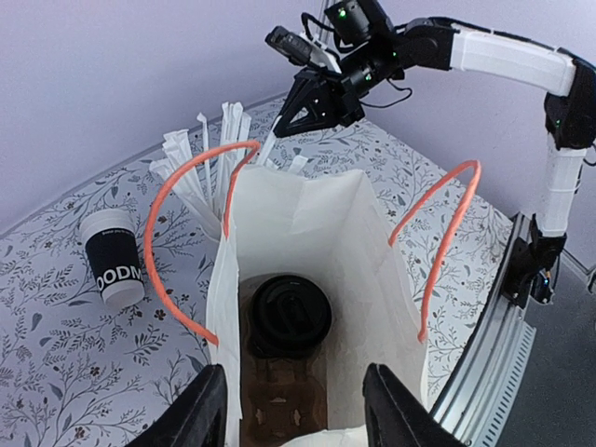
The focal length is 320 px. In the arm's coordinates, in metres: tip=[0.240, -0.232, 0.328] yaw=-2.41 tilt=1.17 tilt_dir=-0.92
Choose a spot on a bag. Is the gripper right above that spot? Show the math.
Bag: at (321, 230)
Spot straight below the gripper: (250, 428)
Offset right in the picture ≈ 0.048 m
Offset up in the picture ≈ 0.168 m
Picture right, in the arm's axes = (cos(yaw), sin(yaw)) = (cos(-2.41), sin(-2.41)) = (-0.744, -0.668)
Picture up, in the arm's axes = (-sin(yaw), cos(yaw)) = (0.668, -0.744)
Move = offset right * picture right + offset up * picture up = 0.048 * (-0.744, -0.668) + 0.168 * (0.668, -0.744) = (0.077, -0.157) m
New position = tip + move = (0.240, -0.232) + (0.077, -0.157) = (0.317, -0.389) m
Distance to move = sqrt(0.077^2 + (-0.157)^2) = 0.175 m
Lined up (within 0.02 m)? 0.175 >= 0.02, so no
